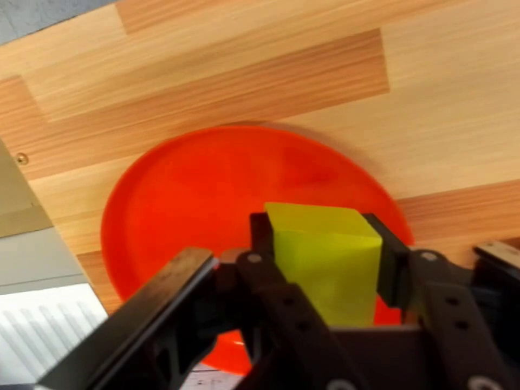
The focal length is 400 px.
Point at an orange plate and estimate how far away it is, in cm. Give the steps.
Position in the image: (204, 180)
Opposite edges: (102, 227), (368, 174)
Span in the image = sqrt((368 - 102)**2 + (227 - 174)**2) = 271 px
Physical span ~ 15.7 cm
Depth = focal length * physical span / span in the image = 400 * 15.7 / 271 = 23.2 cm
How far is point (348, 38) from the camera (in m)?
0.181
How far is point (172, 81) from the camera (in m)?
0.205
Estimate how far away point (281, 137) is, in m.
0.195
